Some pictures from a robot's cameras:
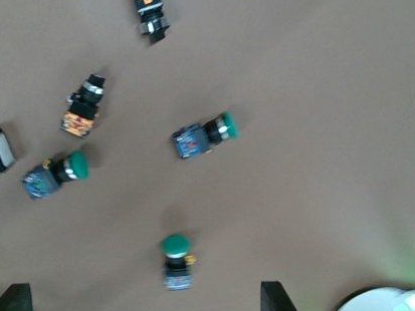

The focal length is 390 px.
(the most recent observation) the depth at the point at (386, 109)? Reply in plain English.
By my estimate, the point at (386, 109) is 22.1 inches from the camera.
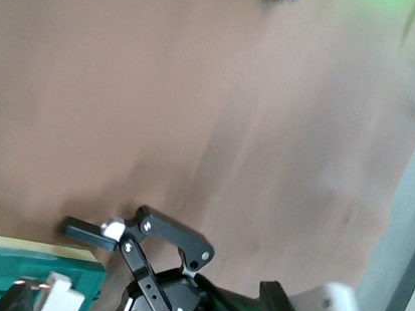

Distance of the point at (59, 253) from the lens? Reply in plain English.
The point at (59, 253) lies at roughly 10.1 inches from the camera.
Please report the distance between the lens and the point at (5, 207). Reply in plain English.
From where the picture was taken, the point at (5, 207) is about 9.1 inches away.
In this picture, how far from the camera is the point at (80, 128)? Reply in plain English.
The image puts the point at (80, 128) at a depth of 9.8 inches.
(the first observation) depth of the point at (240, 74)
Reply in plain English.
The distance between the lens and the point at (240, 74) is 19.8 inches.
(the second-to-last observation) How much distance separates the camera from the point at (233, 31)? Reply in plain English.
Relative to the camera, the point at (233, 31) sits at a depth of 19.0 inches.
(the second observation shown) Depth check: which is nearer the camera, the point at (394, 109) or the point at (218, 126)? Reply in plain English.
Out of the point at (394, 109) and the point at (218, 126), closest to the camera is the point at (218, 126).
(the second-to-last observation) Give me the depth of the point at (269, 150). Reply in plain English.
The range from the camera to the point at (269, 150) is 21.6 inches.
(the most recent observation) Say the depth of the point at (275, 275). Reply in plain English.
The point at (275, 275) lies at roughly 19.5 inches from the camera.
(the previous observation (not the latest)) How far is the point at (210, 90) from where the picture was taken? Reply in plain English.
The depth of the point at (210, 90) is 19.8 inches.
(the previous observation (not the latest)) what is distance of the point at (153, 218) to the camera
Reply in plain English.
The image puts the point at (153, 218) at a depth of 21.8 inches.
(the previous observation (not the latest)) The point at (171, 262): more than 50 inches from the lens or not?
No.
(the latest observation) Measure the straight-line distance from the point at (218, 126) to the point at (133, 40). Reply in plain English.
Measured point to point, the point at (218, 126) and the point at (133, 40) are 4.5 inches apart.
